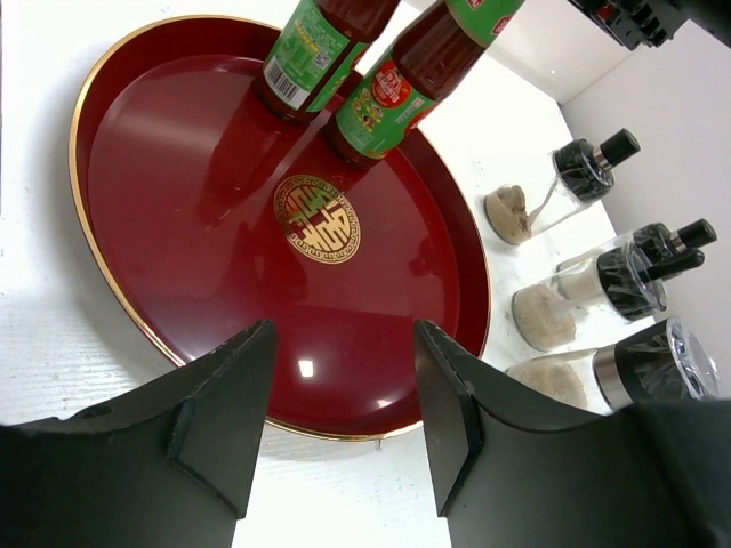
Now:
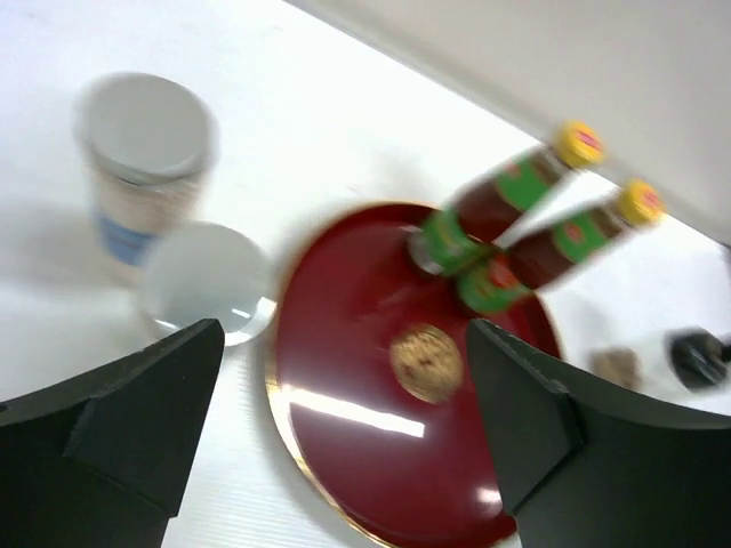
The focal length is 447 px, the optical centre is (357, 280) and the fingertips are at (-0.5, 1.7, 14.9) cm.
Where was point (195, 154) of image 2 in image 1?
out of view
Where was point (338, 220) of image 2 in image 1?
[140, 33]
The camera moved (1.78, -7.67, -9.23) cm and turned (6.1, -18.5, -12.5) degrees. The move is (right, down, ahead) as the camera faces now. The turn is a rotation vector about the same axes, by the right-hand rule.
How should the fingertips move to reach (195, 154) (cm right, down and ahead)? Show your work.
In image 1: out of view, so can't triangulate
Depth by eye ≈ 21.1 cm
Right of the camera = (x - centre x) · depth / focal length = (195 - 357) · 21.1 / 447 = -7.6 cm
Down from the camera = (y - centre y) · depth / focal length = (154 - 280) · 21.1 / 447 = -5.9 cm
Offset = (right, down, depth) - fingertips = (-7.6, -5.9, 21.1) - (-0.5, 1.7, 14.9) = (-7.1, -7.6, 6.2) cm
Would the fingertips close on that exact spot? no
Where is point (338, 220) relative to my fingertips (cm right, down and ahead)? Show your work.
In image 1: (140, 33)
Lens distortion: small
Without the rotation = (140, 33) rotated by (-6.1, 18.5, 12.5) degrees = (349, 87)
Parallax in y = 87 - 220 = -133 px
Pixels from centre = 87 - 280 = -193 px
Depth = (focal length · move down - pixels from centre · move ahead) / parallax = (447 · (-7.67) - (-193) · (-9.23)) / (-133) = (-3428.49 - 1781.39) / (-133) = -5209.88 / (-133) = 39.2 cm
Right of the camera = (x - centre x) · depth / focal length = (338 - 357) · 39.2 / 447 = -1.7 cm
Down from the camera = (y - centre y) · depth / focal length = (220 - 280) · 39.2 / 447 = -5.3 cm
Offset = (right, down, depth) - fingertips = (-1.7, -5.3, 39.2) - (-0.5, 1.7, 14.9) = (-1.2, -7.0, 24.3) cm
Would the fingertips close on that exact spot? no
